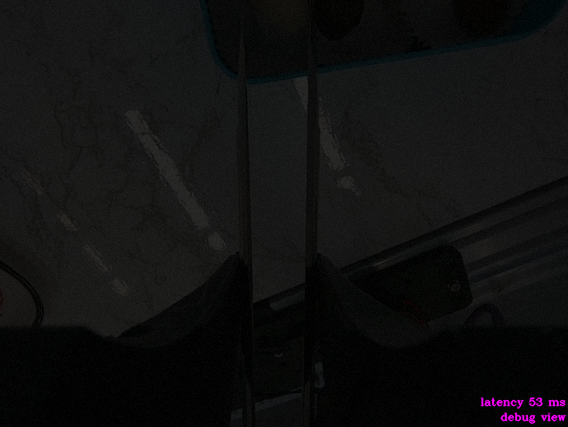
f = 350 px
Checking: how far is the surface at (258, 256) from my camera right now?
30 centimeters
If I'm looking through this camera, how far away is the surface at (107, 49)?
22 centimeters
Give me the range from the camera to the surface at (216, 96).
24 centimeters
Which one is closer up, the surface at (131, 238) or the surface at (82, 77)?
The surface at (82, 77)
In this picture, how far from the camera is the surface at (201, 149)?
26 centimeters
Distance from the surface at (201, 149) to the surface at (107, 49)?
9 centimeters
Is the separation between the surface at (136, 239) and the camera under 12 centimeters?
No
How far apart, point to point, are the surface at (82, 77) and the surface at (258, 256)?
18 centimeters
